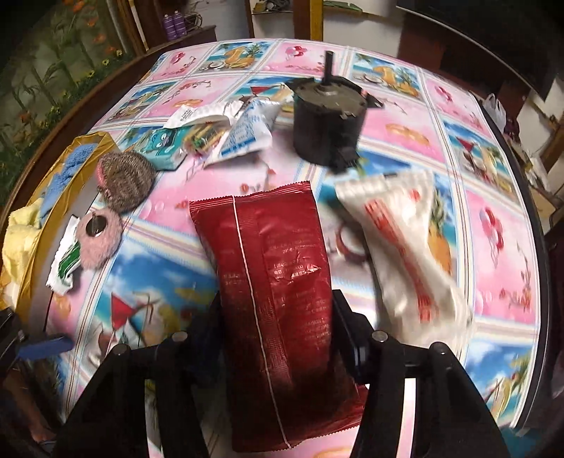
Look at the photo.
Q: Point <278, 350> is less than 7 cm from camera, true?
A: No.
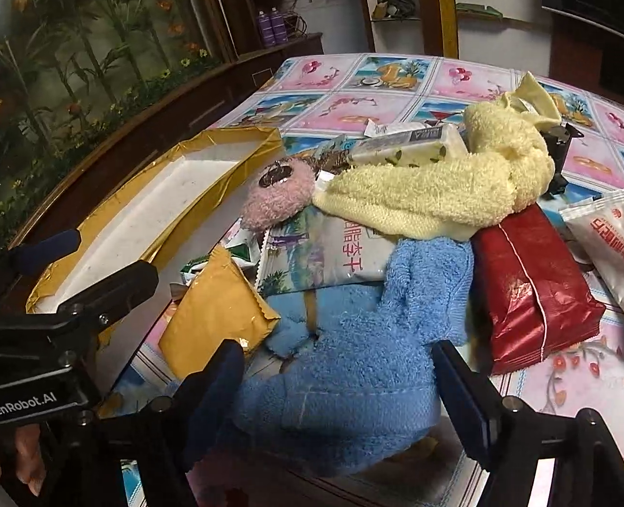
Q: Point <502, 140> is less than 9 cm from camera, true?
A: No.
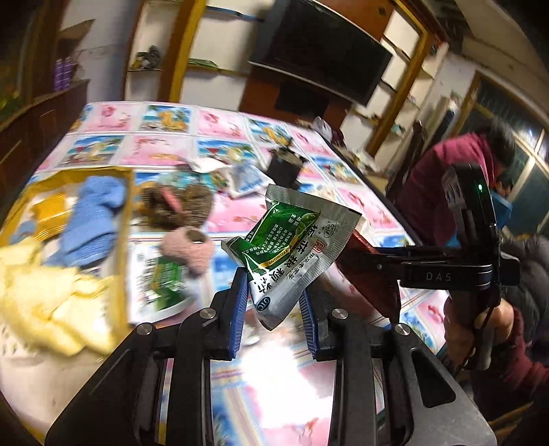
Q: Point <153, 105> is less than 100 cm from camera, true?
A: Yes.
